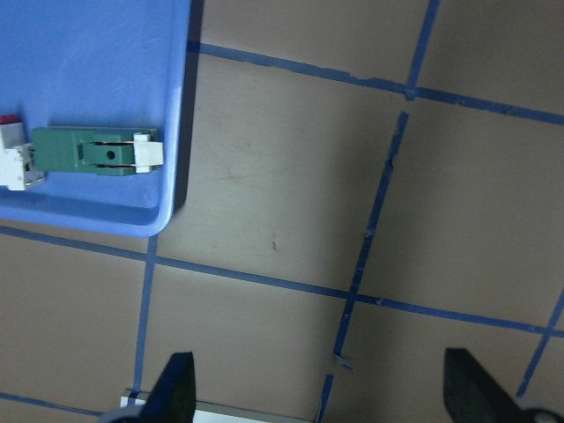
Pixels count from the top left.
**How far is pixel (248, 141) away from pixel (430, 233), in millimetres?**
Straight line: 225 millimetres.

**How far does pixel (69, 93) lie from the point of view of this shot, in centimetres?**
Around 42.6 centimetres.

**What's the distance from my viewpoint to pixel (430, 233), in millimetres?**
About 456 millimetres from the camera.

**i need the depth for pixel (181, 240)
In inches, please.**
Roughly 18.5 inches.

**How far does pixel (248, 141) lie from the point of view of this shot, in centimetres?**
Somewhere near 43.4 centimetres.

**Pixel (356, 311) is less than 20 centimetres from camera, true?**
No

